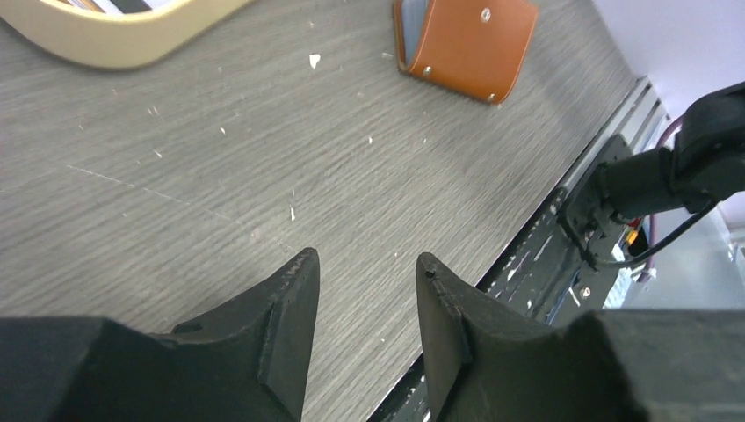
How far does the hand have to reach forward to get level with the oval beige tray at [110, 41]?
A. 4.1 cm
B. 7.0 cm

B.

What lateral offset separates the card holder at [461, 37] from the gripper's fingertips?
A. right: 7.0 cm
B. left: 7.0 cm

A.

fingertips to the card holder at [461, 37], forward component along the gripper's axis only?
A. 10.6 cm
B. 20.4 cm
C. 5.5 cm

B.

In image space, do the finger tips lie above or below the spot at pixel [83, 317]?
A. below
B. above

B.

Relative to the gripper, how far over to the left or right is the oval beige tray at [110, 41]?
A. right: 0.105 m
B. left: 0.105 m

B.

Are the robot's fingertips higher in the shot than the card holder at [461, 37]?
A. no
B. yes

A.

